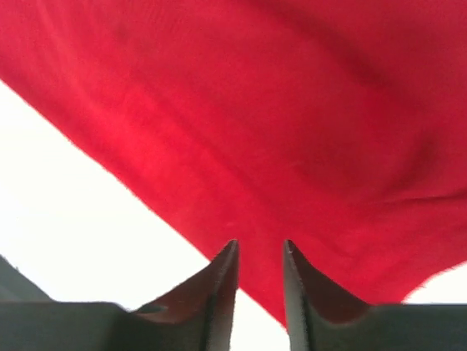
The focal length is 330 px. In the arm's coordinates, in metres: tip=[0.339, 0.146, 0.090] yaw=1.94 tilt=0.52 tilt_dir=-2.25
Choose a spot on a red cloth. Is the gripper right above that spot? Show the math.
Red cloth: at (354, 129)
Spot straight below the gripper: (292, 188)
Error right in the image ≈ 0.035 m
Error up in the image ≈ 0.041 m
Image right, in the arm's axes = (cos(yaw), sin(yaw)) = (cos(1.94), sin(1.94)) = (-0.361, 0.933)
Image up, in the arm's axes = (-sin(yaw), cos(yaw)) = (-0.933, -0.361)
Move = error right * image right + error up * image up = 0.035 * (-0.361, 0.933) + 0.041 * (-0.933, -0.361) = (-0.051, 0.018) m
Goal = tip + move = (0.339, 0.146) + (-0.051, 0.018) = (0.288, 0.164) m
Distance to move = sqrt((-0.051)^2 + 0.018^2) = 0.054 m
Lined up (within 0.02 m)? 0.054 >= 0.02, so no
